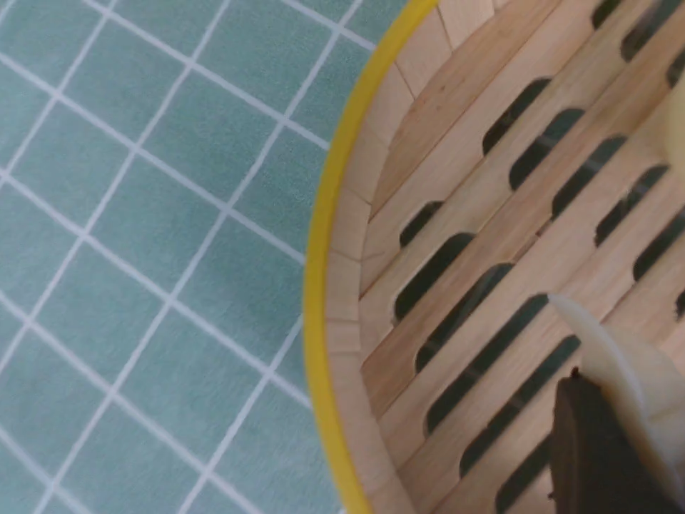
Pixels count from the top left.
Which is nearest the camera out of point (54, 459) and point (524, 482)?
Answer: Going with point (524, 482).
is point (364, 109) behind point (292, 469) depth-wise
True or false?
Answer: False
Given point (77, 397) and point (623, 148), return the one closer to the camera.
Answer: Point (623, 148) is closer to the camera.
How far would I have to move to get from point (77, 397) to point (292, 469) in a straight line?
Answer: I get 98 mm.
